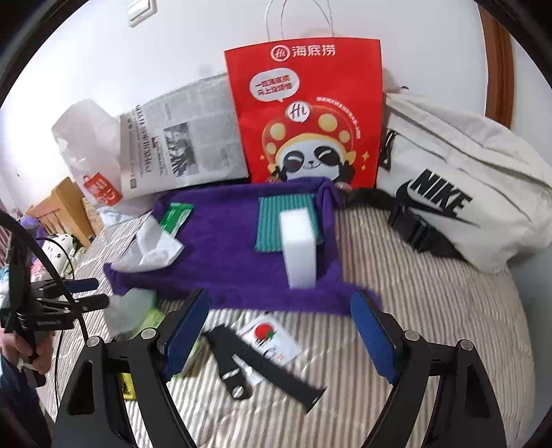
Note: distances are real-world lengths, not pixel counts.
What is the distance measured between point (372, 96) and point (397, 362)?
0.32 m

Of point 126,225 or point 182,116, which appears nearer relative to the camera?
point 182,116

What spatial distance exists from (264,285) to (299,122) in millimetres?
241

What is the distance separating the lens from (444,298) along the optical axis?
0.20 meters

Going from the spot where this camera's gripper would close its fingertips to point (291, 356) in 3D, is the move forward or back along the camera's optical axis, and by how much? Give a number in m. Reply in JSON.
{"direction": "forward", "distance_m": 0.063}

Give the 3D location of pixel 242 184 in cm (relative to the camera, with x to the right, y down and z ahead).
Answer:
(-6.9, -9.0, 37.2)

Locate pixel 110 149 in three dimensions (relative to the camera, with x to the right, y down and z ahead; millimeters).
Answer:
(-344, -171, 301)

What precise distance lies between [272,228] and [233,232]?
69mm

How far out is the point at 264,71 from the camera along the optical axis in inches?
9.57

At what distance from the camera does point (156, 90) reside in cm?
33.0

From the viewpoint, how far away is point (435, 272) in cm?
23.0

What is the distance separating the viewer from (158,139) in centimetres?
33.7

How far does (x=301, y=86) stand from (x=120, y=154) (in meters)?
0.37

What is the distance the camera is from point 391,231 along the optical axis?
0.30 metres

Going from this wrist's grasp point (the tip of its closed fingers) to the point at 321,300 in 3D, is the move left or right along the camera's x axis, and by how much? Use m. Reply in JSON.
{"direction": "right", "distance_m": 0.041}

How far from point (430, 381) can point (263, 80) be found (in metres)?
0.44

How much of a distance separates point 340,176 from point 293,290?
0.722 ft

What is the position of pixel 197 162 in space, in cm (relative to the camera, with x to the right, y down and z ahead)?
(-15.7, -13.5, 36.1)

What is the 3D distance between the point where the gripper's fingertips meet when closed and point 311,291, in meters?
0.09

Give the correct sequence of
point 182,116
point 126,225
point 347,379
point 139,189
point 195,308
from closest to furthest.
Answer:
point 195,308 → point 347,379 → point 182,116 → point 139,189 → point 126,225

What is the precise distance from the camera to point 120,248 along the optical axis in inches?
14.14

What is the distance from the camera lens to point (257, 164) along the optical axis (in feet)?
1.17

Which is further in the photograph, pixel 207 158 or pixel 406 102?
pixel 207 158

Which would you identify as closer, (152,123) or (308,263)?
(308,263)

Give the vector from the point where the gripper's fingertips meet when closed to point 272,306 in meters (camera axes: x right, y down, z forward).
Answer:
(-0.010, 0.045, 0.098)

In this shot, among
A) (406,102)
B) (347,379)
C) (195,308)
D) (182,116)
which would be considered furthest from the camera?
(182,116)

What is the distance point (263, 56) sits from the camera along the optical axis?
0.23 meters
